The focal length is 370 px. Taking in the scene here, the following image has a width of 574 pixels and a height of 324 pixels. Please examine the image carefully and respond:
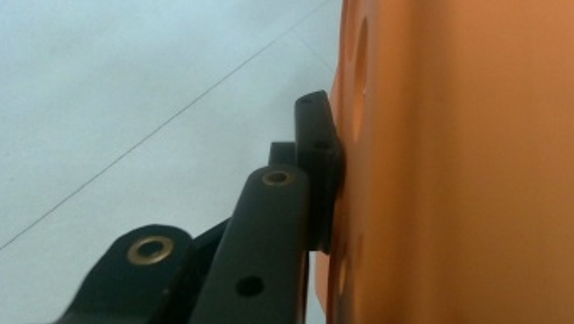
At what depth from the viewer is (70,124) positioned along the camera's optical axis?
0.634 ft

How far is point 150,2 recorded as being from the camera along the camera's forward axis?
0.24 m

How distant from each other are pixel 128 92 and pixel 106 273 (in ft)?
0.57

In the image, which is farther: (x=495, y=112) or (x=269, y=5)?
(x=269, y=5)

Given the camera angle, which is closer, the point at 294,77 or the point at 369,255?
the point at 369,255

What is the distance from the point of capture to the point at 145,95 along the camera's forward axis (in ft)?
0.72

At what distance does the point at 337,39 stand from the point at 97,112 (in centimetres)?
20.5

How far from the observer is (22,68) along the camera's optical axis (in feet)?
0.64

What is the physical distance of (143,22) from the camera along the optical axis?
0.777 ft

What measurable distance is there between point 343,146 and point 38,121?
16.7cm

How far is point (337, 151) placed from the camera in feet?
0.29

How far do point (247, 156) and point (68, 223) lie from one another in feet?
0.33

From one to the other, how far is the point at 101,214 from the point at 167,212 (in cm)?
3.1

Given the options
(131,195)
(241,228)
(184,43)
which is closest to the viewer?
(241,228)

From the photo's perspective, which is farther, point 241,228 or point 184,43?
point 184,43

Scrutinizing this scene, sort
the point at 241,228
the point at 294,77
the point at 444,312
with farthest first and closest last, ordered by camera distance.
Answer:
the point at 294,77 > the point at 241,228 > the point at 444,312

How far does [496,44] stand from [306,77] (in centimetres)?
24.0

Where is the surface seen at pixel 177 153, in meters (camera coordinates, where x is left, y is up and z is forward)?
(0.062, 0.005, 0.213)

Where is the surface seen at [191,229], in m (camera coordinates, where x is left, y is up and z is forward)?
(0.051, -0.036, 0.200)

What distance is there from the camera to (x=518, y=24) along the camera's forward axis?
51 mm

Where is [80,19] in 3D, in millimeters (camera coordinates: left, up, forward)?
(119, 83, 219)

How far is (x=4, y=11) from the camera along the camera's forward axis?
7.90 inches

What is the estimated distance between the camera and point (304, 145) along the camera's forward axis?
0.09m
